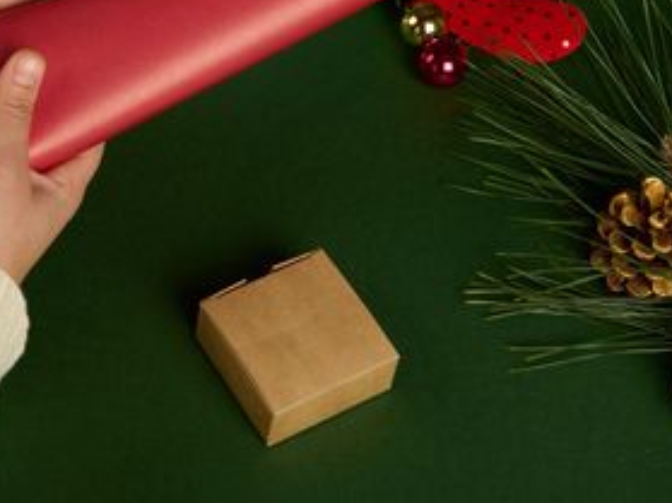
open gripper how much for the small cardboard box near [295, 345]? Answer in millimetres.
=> 102
